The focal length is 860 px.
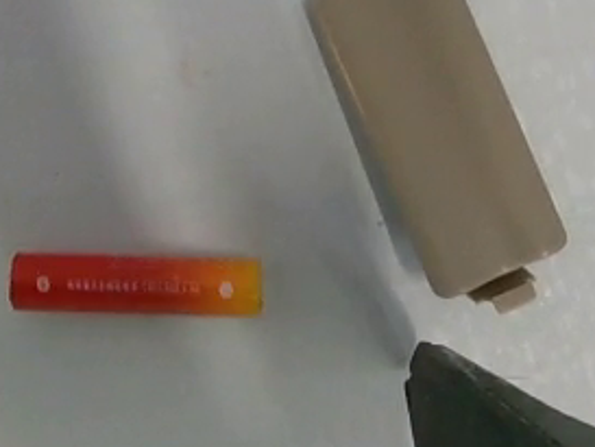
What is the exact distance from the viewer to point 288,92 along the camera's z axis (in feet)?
0.498

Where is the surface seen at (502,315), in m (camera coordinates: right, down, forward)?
(0.037, 0.017, 0.161)

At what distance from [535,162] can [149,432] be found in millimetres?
84

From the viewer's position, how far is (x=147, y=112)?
150mm

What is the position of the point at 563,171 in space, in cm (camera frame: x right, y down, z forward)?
(4.7, -0.9, 15.9)

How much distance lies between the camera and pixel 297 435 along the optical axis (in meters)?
0.160

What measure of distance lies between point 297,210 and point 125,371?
0.043 m

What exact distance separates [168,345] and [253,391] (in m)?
0.018

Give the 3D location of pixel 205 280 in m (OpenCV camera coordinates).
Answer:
(-0.016, 0.010, 0.149)

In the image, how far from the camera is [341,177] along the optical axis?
15.5 centimetres

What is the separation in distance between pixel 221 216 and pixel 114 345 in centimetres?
3.1

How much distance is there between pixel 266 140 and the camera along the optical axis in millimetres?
152

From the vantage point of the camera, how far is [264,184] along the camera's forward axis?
15.3 centimetres

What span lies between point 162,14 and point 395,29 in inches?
1.57

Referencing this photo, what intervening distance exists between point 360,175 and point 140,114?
0.133 feet

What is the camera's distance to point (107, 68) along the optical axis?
14.8 cm

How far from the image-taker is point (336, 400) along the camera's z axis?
160 mm

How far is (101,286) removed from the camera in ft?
0.484
